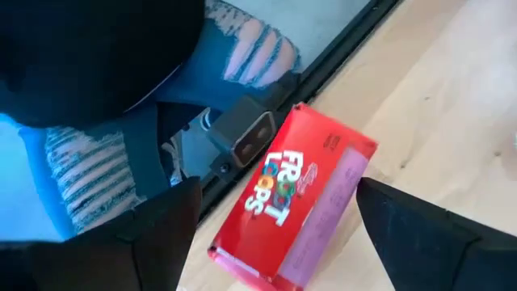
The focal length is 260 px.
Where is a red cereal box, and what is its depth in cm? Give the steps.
Location: (277, 229)
Endpoints: (250, 180), (336, 226)
Span in pixels = √((336 - 250)² + (226 - 180)²) = 98 px
True span ≈ 3.7 cm
Depth = focal length · true span / span in pixels = 260 · 3.7 / 98 = 9.8 cm
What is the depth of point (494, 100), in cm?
22.9
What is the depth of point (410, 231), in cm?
7.5
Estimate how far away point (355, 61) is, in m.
0.261
